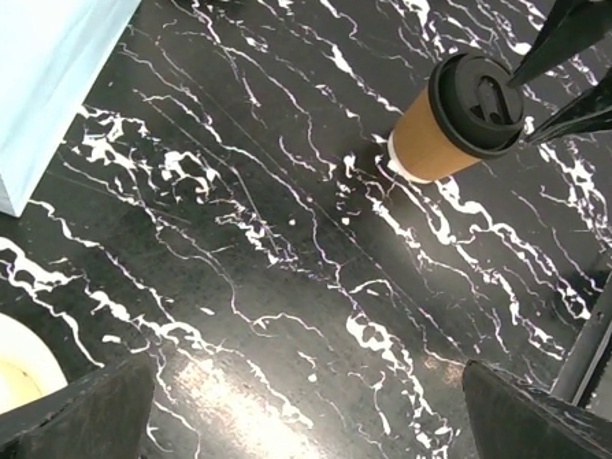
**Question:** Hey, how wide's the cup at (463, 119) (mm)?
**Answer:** 79

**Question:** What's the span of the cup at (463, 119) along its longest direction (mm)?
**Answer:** 116

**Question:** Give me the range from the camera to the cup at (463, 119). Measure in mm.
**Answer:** 396

